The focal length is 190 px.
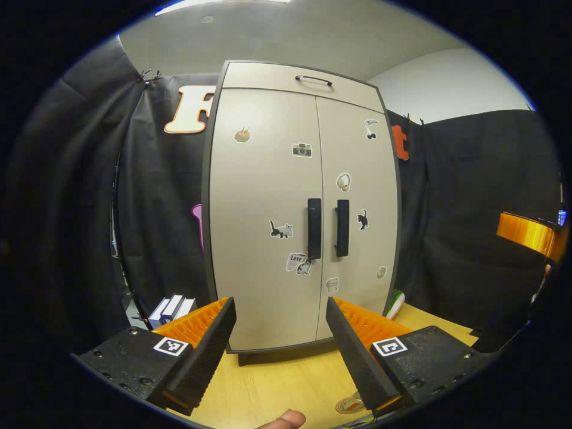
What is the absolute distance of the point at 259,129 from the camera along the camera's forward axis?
1.257ft

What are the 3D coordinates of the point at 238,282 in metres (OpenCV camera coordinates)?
(-0.102, 0.168, 0.380)

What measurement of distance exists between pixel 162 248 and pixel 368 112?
0.902 meters

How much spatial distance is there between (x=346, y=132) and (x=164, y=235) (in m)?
0.735

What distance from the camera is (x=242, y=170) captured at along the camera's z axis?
377 millimetres

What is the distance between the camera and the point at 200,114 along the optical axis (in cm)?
62.2

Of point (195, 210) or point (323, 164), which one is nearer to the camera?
point (323, 164)

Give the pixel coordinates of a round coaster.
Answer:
(347, 407)

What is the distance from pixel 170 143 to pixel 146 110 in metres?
0.263

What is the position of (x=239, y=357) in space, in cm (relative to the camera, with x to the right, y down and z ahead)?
(-15.5, 55.6, 46.3)

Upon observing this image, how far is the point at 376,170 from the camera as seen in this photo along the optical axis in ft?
1.518

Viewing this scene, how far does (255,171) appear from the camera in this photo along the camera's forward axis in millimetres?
384

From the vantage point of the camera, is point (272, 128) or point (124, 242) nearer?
point (272, 128)

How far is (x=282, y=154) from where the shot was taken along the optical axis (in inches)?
15.64

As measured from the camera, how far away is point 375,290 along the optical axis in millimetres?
465

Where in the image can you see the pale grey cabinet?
[265,238]

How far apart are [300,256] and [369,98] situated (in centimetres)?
58.0

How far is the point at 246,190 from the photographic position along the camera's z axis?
380 millimetres

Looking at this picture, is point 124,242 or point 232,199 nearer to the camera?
point 232,199
